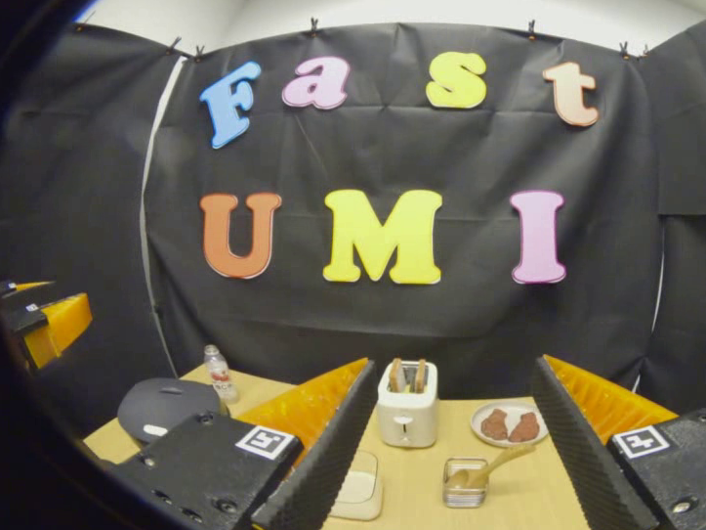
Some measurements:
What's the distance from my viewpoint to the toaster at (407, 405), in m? 0.561 meters.
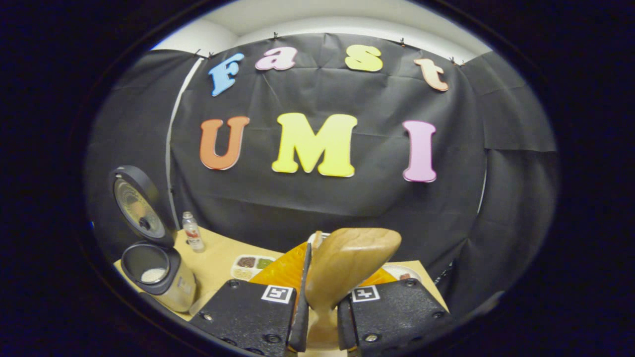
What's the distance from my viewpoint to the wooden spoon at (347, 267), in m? 0.053 meters.
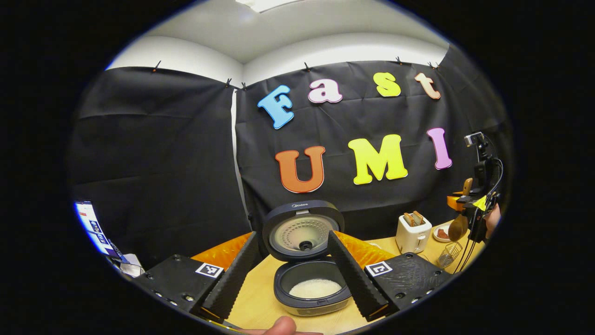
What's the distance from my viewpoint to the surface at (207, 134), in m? 0.812 meters.
